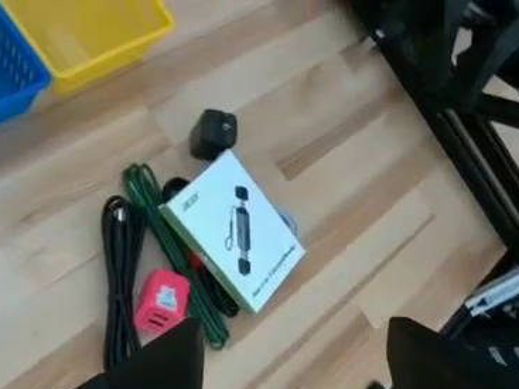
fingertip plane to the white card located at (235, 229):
28cm.
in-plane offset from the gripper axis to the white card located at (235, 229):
3cm to the left, then 5cm down.
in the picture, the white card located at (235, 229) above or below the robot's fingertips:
Above.
